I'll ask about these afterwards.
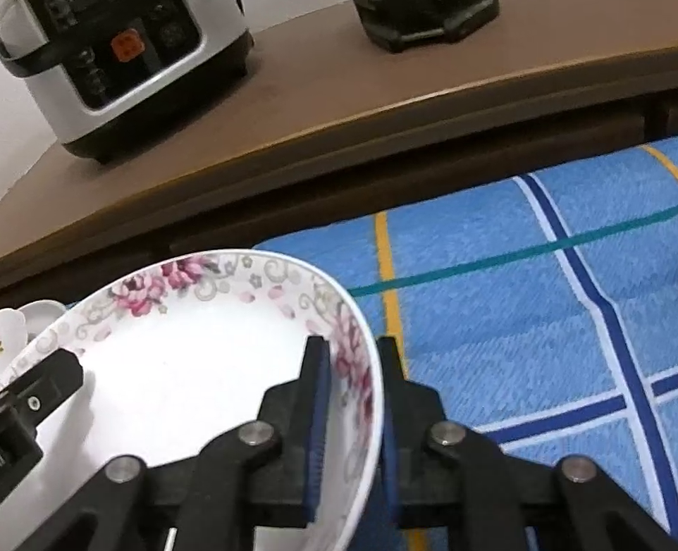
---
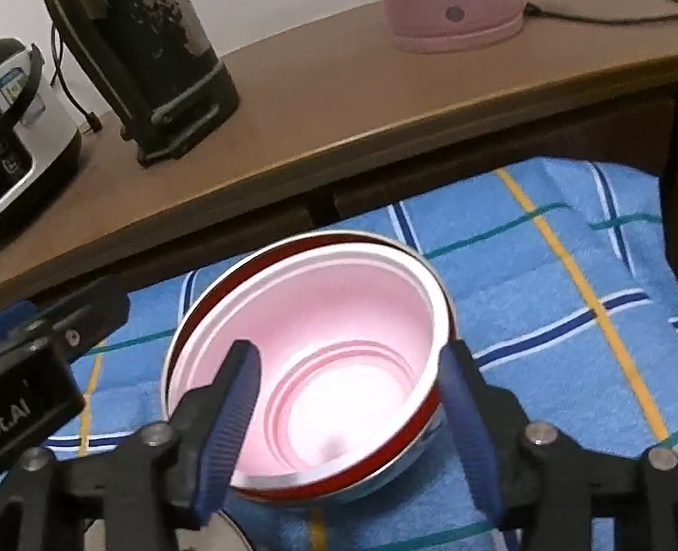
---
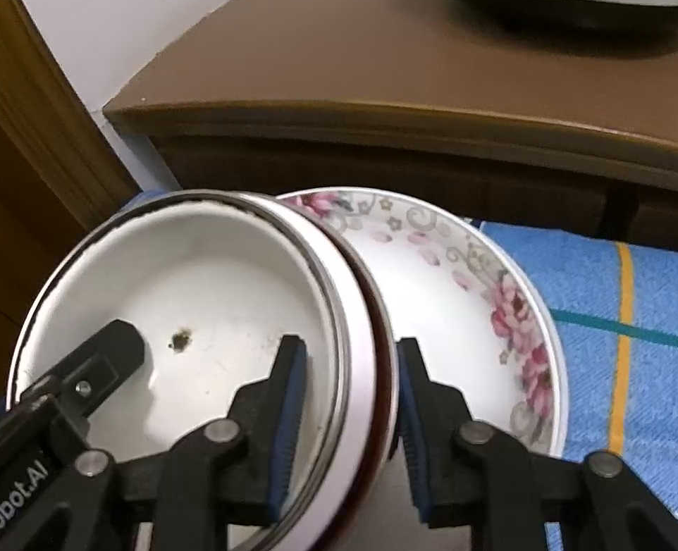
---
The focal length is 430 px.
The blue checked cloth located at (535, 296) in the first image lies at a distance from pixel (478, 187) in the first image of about 82 millimeters.
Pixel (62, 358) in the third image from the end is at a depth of 147 millimeters.
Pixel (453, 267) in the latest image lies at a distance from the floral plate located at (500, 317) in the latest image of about 27 millimeters.
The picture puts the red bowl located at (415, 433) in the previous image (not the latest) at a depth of 128 millimeters.
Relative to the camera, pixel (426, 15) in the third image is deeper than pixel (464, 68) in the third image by 48 millimeters.
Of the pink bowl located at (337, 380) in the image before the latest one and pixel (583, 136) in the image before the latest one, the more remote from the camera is pixel (583, 136) in the image before the latest one.
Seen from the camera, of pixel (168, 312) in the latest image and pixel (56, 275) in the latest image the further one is pixel (168, 312) in the latest image.
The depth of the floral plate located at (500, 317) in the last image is 137 millimeters.
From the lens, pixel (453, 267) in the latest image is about 154 millimeters away.
